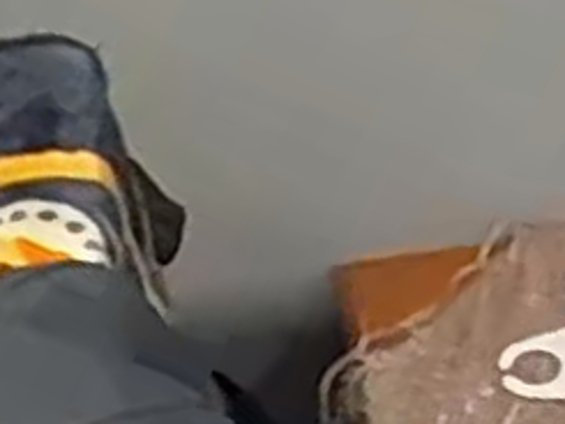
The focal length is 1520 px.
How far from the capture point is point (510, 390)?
1077mm

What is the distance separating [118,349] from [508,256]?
618mm

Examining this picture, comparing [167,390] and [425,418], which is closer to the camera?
[167,390]

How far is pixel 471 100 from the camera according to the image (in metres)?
1.166

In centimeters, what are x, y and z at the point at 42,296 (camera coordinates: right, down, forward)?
(-9.0, 3.2, 57.7)

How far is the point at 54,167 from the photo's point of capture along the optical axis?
2.110 feet

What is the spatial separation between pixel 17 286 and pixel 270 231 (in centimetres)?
70.6

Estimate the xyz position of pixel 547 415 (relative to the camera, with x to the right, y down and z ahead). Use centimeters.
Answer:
(18.9, 14.5, 107.1)

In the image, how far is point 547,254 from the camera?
1155 mm

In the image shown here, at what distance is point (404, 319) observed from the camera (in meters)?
1.128

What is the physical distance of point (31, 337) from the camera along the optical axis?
0.566 metres

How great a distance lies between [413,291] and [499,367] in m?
0.102

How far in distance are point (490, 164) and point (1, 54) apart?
61.5 cm

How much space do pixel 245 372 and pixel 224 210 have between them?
186 millimetres

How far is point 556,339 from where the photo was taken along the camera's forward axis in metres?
1.103

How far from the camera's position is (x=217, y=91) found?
1.173 metres

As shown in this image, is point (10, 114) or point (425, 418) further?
point (425, 418)

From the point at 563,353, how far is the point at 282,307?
327mm

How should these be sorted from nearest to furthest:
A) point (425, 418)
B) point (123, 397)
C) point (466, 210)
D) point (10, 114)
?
point (123, 397), point (10, 114), point (425, 418), point (466, 210)

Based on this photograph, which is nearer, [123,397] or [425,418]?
[123,397]

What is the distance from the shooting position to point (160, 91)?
1.171 m

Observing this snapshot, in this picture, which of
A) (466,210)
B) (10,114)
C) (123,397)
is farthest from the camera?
(466,210)

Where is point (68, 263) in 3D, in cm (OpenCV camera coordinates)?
(-8.6, 2.1, 61.6)
